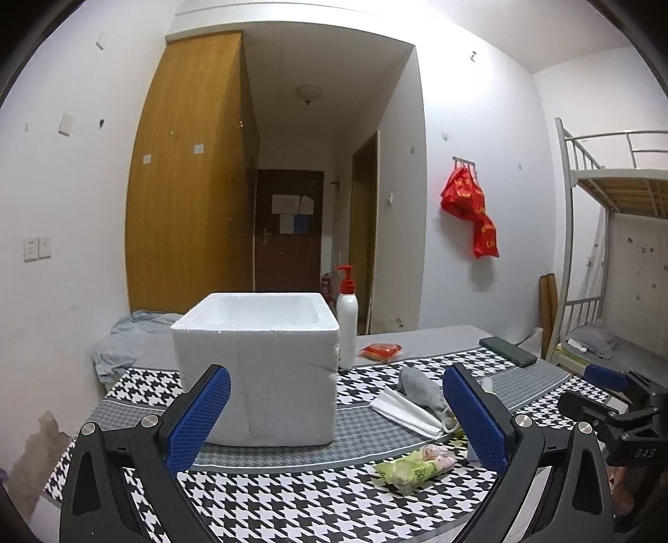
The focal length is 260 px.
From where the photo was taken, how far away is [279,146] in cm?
350.1

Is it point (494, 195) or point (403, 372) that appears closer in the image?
point (403, 372)

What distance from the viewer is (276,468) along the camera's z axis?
237 millimetres

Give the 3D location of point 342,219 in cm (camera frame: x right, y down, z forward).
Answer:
(7.9, -94.6, 333.1)

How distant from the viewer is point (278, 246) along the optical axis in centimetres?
382.8

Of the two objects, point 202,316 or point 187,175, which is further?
point 187,175

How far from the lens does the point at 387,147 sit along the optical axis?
1894 millimetres

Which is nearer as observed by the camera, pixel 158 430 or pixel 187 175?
pixel 158 430

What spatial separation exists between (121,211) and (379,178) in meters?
2.017

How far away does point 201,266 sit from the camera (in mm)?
1319

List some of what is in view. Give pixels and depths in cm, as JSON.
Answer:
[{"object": "red packet", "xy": [381, 351], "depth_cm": 52.8}, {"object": "open white foam box", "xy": [254, 368], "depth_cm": 24.3}, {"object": "white mask", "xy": [403, 411], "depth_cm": 34.4}, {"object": "green snack pack", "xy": [413, 465], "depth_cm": 21.0}, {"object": "houndstooth cloth", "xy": [292, 505], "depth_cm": 18.9}, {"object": "dark phone", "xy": [507, 351], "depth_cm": 52.0}]

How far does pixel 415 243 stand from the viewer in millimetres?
1589

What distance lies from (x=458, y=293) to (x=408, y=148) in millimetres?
1063

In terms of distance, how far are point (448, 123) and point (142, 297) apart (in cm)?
226.8

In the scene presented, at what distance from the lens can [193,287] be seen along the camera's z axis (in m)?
1.331

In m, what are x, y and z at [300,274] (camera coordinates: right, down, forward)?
(-0.557, -0.258, 3.987)

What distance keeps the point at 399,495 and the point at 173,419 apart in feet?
0.818

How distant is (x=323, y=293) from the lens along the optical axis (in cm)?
392.5
